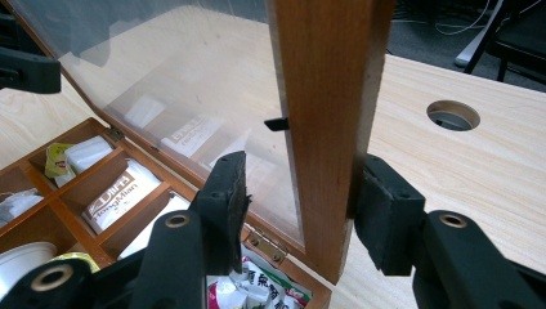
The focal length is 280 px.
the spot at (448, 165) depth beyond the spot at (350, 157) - 18.5 centimeters
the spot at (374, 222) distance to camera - 7.9 centimeters
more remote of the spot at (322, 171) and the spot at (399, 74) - the spot at (399, 74)
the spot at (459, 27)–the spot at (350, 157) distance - 196.6 centimeters
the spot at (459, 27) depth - 157.1 centimeters
